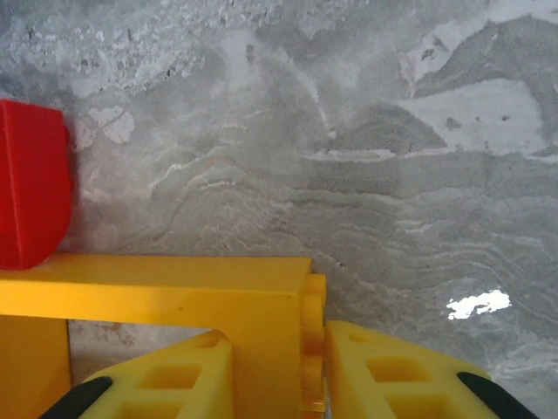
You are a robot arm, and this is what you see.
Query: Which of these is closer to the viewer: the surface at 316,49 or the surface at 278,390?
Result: surface at 278,390
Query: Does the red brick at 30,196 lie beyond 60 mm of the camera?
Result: Yes
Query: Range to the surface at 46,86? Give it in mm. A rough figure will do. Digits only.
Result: 115
